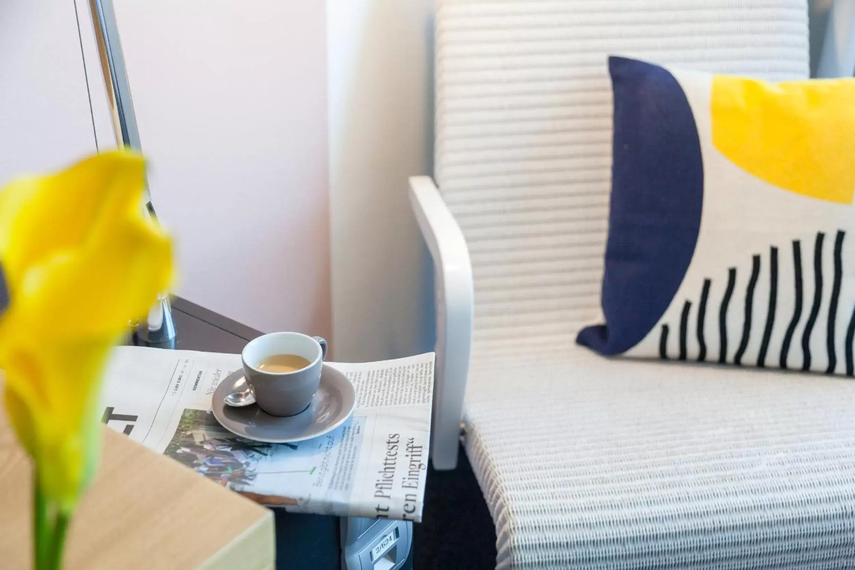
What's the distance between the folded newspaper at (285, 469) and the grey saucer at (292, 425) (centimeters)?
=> approx. 5.4 cm
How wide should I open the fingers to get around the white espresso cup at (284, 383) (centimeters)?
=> approx. 7.5 cm
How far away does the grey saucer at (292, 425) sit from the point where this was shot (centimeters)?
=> approx. 102.1 cm
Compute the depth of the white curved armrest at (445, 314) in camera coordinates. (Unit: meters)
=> approx. 1.230 m
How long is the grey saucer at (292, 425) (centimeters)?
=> approx. 12.7 cm
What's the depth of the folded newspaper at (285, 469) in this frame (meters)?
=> approx. 0.977 m
